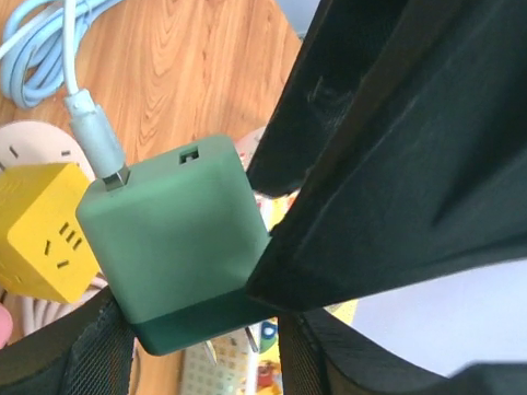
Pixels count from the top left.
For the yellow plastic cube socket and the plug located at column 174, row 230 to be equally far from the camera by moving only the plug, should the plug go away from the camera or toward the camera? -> Away from the camera.
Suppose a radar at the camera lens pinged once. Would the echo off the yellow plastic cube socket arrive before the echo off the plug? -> No.
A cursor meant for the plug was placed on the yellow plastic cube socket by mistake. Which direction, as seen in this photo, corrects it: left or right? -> Right.
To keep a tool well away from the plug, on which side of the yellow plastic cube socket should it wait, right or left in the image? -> Left.
